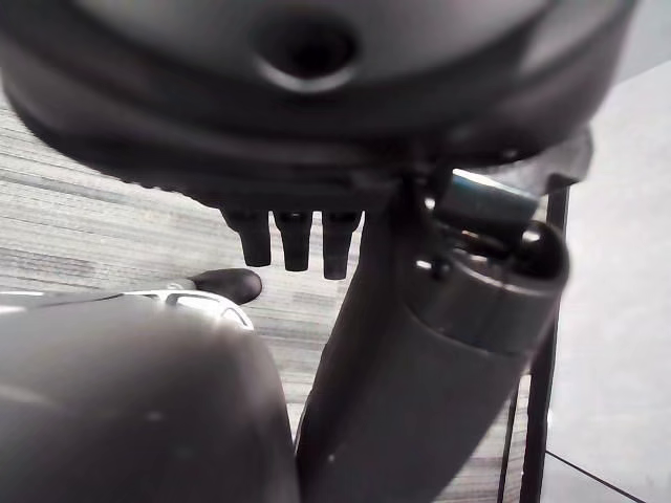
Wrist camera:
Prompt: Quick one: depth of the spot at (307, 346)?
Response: 68.5 centimeters

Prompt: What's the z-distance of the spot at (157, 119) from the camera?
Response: 5.3 centimeters

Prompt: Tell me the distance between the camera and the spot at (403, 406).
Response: 7.3 centimeters

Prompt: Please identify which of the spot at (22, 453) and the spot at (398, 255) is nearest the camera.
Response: The spot at (398, 255)

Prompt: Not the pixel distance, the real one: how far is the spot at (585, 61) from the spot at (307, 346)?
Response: 68.0 centimeters

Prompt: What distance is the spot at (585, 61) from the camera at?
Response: 4.6 centimeters

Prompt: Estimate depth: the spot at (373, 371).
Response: 7.1 centimeters

